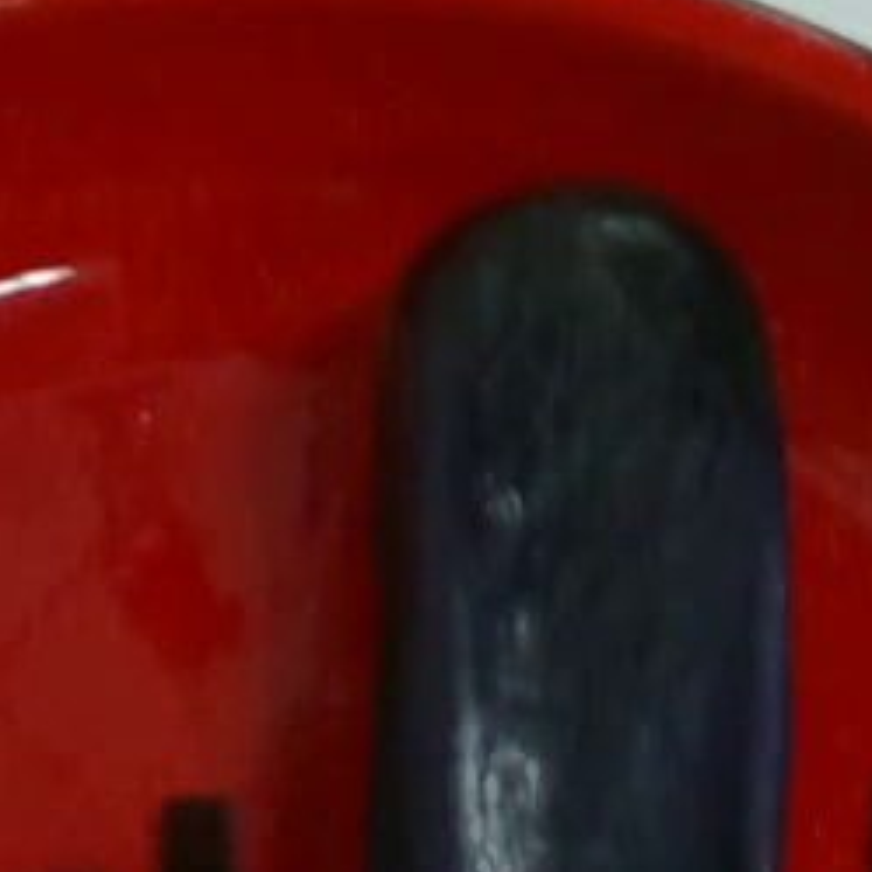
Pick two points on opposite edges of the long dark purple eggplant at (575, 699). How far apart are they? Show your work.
Real size: about 3.6 cm
Endpoints: (375, 698), (788, 702)
Apparent size = sqrt((788 - 375)^2 + (702 - 698)^2) = 413 px
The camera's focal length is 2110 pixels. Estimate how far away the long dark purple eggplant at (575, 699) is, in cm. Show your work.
Distance = focal length * real size / apparent size = 2110 * 3.6 / 413 = 18.4 cm
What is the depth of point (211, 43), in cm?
21.4
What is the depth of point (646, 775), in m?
0.180
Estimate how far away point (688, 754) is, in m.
0.181
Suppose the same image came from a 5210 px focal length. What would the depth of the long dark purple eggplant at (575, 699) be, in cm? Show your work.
Distance = focal length * real size / apparent size = 5210 * 3.6 / 413 = 45.4 cm
